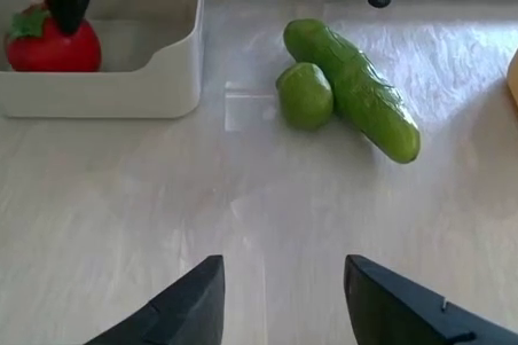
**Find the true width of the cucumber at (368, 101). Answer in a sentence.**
That'd be about 42 millimeters.

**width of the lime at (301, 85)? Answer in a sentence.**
My estimate is 42 millimeters.

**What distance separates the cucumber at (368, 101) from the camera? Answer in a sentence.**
I'd say 289 millimeters.

